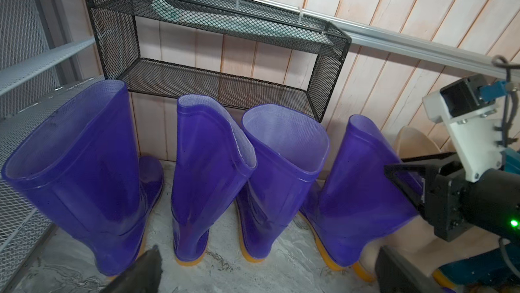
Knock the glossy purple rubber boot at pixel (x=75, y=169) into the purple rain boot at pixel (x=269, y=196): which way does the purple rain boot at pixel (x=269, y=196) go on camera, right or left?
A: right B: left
A
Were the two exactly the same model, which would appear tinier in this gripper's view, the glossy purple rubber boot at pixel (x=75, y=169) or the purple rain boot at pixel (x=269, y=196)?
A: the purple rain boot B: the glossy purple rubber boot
A
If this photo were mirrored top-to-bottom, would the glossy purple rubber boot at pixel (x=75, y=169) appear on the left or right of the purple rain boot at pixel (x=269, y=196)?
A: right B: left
B
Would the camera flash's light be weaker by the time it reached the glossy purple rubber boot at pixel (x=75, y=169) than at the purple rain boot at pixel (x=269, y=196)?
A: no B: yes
A
